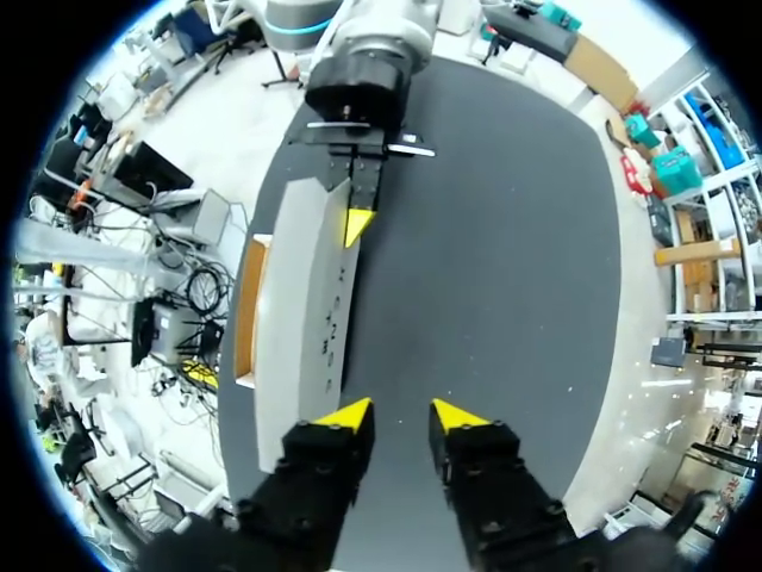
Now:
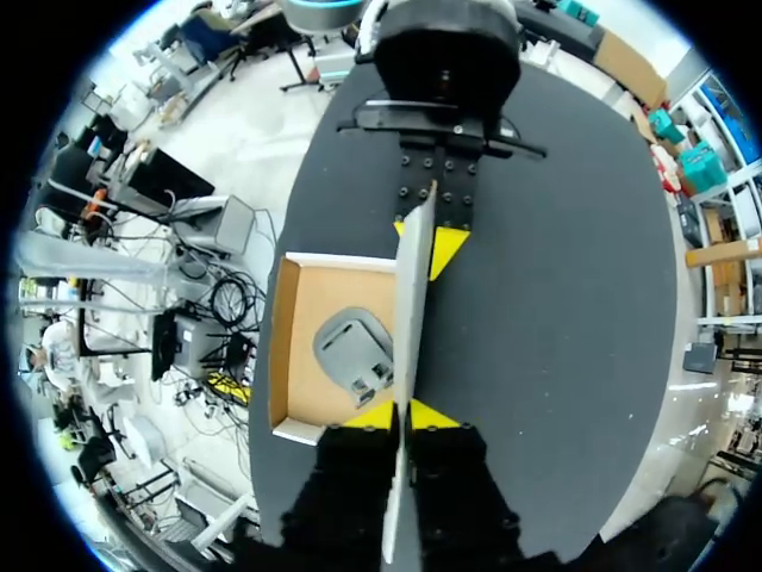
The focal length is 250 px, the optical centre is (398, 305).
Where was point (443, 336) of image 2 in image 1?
[374, 304]
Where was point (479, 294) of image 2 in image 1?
[405, 270]
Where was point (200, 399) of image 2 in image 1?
[175, 388]
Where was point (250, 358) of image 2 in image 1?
[221, 344]
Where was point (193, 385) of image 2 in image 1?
[168, 374]
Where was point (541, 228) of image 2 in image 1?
[466, 216]
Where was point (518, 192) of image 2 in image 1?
[448, 186]
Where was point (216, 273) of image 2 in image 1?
[192, 263]
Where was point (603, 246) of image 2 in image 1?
[531, 231]
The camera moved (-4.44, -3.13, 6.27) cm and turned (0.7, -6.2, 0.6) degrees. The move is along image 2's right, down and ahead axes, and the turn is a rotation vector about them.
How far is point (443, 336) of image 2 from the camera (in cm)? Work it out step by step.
In image 1: (374, 304)
Lens distortion: small
Without the rotation = (374, 304) rotated by (-0.7, 6.2, -0.6) degrees = (401, 307)
Shift in x = 401 - 443 = -42 px
Pixels from centre = 401 - 398 = 3 px
Depth = (focal length × move right - pixels from centre × move ahead) / shift = (250 × (-4.44) - 3 × 6.27) / (-42) = (-1110 - 18.81) / (-42) = -1128.81 / (-42) = 26.9 cm
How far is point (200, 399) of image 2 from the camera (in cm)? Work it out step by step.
In image 1: (175, 388)
Lens distortion: too large to triangulate
Depth by eye ≈ 103.3 cm
